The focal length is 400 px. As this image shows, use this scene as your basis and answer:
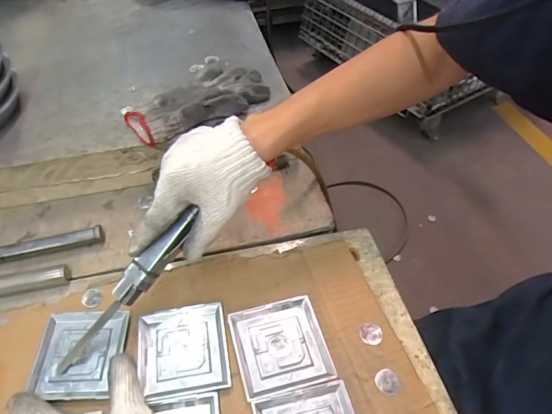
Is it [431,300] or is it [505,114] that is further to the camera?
[505,114]

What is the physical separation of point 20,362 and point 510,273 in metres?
1.282

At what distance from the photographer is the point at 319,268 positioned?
0.471 metres

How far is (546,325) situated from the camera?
16.93 inches

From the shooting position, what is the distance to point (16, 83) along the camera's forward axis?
23.04 inches

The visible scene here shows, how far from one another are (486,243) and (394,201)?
0.324m

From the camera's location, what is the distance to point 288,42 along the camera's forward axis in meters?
2.027

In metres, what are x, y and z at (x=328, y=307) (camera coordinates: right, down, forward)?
(0.056, 0.110, 0.442)

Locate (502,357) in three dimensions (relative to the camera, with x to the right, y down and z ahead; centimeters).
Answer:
(23.1, 15.4, 43.0)

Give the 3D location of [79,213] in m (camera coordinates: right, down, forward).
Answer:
(-0.271, 0.009, 0.534)

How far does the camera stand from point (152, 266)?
39.9 cm

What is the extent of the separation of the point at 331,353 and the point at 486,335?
0.585 ft

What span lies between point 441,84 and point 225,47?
0.373 meters

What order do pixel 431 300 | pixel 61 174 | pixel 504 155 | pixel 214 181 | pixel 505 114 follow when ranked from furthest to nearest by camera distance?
pixel 505 114
pixel 504 155
pixel 431 300
pixel 61 174
pixel 214 181

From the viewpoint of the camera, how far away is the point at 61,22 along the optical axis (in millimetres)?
797

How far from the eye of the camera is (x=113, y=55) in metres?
0.676

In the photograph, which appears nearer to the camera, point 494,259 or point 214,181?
point 214,181

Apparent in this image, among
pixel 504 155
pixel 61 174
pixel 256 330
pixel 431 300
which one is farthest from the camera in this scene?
pixel 504 155

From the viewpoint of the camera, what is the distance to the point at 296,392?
38.4 centimetres

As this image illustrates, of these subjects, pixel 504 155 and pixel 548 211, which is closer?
pixel 548 211

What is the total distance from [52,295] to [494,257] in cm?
124.6

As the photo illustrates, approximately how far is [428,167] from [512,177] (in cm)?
27.0

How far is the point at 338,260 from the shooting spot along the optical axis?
47.9 centimetres
